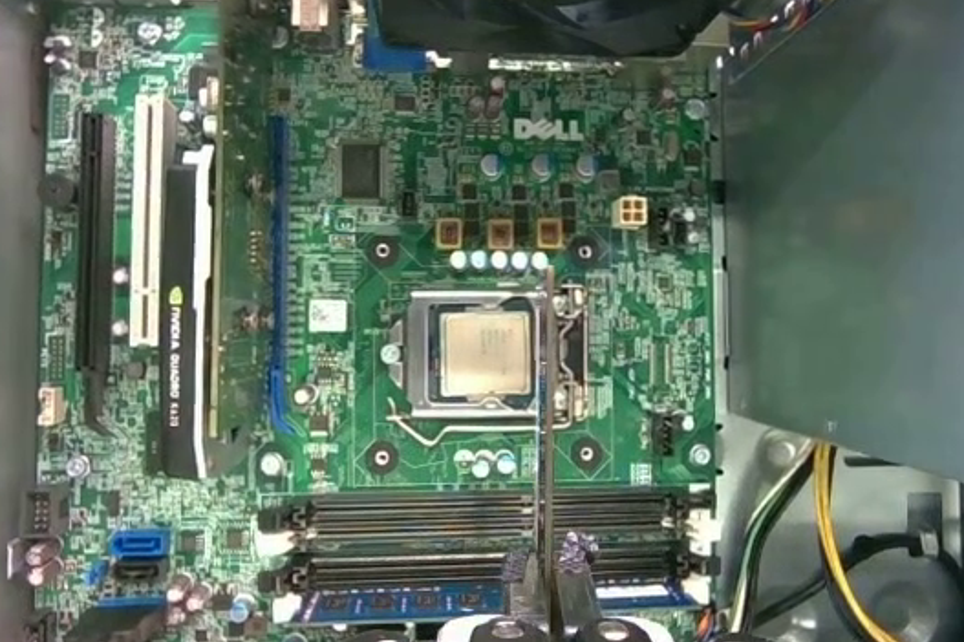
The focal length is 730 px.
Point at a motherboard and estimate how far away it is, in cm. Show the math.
Location: (370, 288)
Edge pixels: (41, 318), (712, 318)
Span in the image = 712 - 41 = 671 px
True span ~ 24.3 cm
Distance = focal length * true span / span in the image = 730 * 24.3 / 671 = 26.4 cm
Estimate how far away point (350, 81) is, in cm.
26.8
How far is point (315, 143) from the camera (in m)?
0.27
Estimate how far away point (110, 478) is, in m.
0.25
